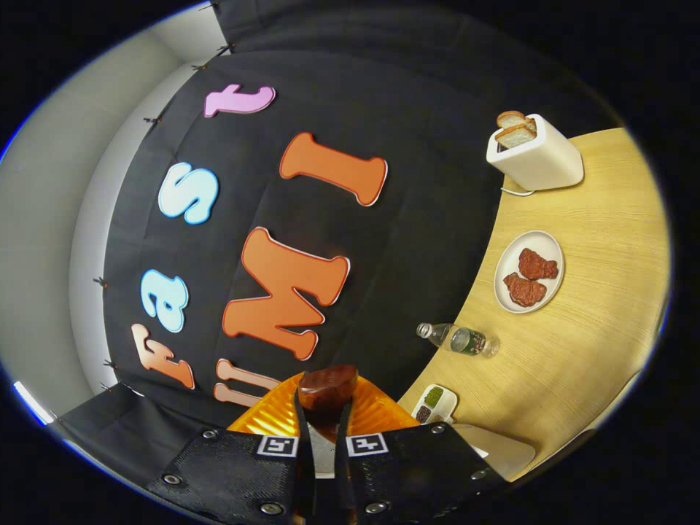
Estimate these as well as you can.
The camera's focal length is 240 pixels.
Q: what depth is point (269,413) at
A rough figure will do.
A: 8 centimetres, roughly.
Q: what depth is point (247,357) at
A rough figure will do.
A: 65 centimetres, roughly.
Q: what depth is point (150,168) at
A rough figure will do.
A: 54 centimetres, roughly.
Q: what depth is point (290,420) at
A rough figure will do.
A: 8 centimetres, roughly.
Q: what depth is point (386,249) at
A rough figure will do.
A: 65 centimetres, roughly.
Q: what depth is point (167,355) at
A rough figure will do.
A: 63 centimetres, roughly.
